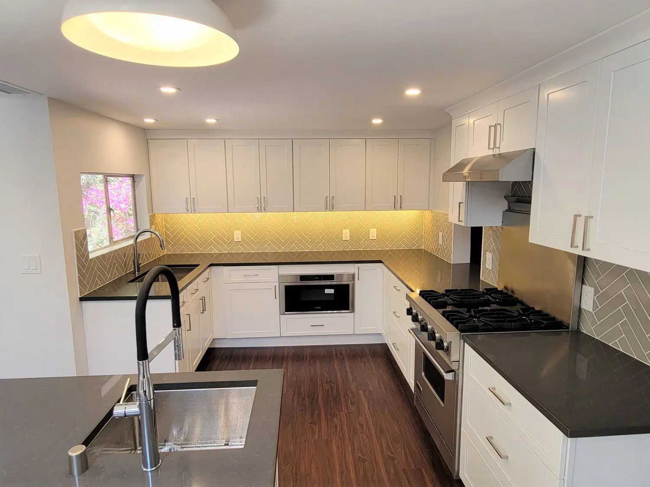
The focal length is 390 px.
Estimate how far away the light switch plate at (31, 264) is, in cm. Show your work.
Edges: (21, 264), (41, 264)
Actual size ≈ 13.1 cm
Size in the image = 41 - 21 = 20 px
Depth = focal length * actual size / size in the image = 390 * 13.1 / 20 = 255.4 cm
